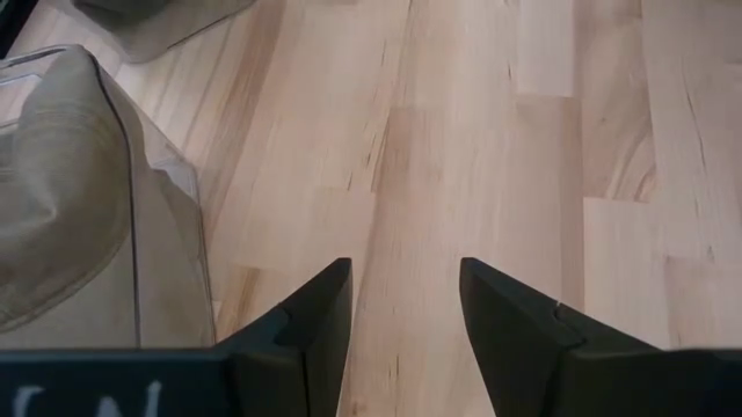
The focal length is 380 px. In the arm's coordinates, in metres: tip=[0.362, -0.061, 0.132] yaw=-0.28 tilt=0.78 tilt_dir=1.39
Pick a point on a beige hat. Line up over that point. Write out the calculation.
Beige hat: pixel (145, 24)
Where the gripper would land: (414, 334)
Offset right in the picture ≈ -0.237 m
Offset up in the picture ≈ 0.276 m
Picture right, in the arm's axes = (cos(yaw), sin(yaw)) = (cos(-0.28), sin(-0.28)) = (0.961, -0.276)
Picture up, in the arm's axes = (-sin(yaw), cos(yaw)) = (0.276, 0.961)
Move = offset right · picture right + offset up · picture up = -0.237 · (0.961, -0.276) + 0.276 · (0.276, 0.961) = (-0.152, 0.331) m
Goal = tip + move = (0.362, -0.061) + (-0.152, 0.331) = (0.210, 0.270) m
Distance to move = √((-0.152)² + 0.331²) = 0.364 m
Lined up before moving (within 0.02 m)? 0.364 ≥ 0.02, so no
